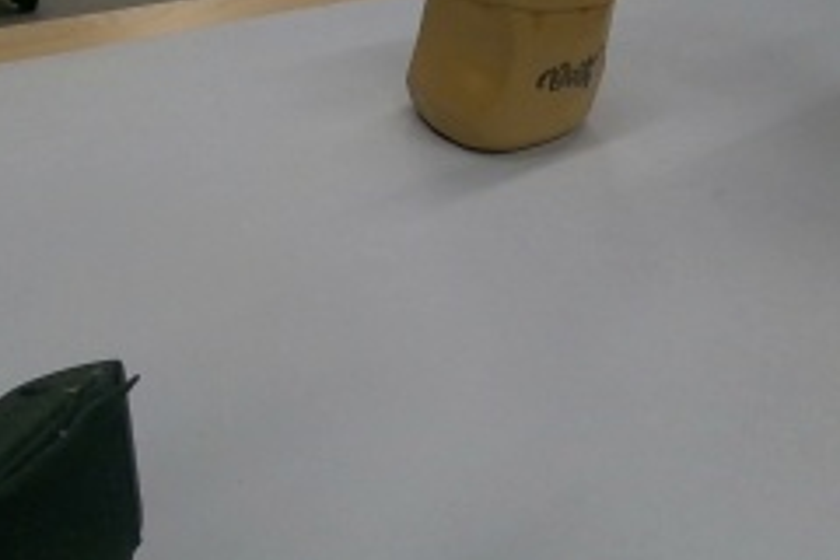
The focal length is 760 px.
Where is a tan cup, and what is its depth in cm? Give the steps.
Location: (516, 22)
Opposite edges: (426, 11), (604, 50)
Size in pixels = sqrt((604 - 426)**2 + (50 - 11)**2) = 182 px
Physical size ~ 7.4 cm
Depth = focal length * physical size / size in pixels = 760 * 7.4 / 182 = 30.9 cm
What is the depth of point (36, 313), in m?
0.227
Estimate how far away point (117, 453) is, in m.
0.083
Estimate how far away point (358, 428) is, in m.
0.205
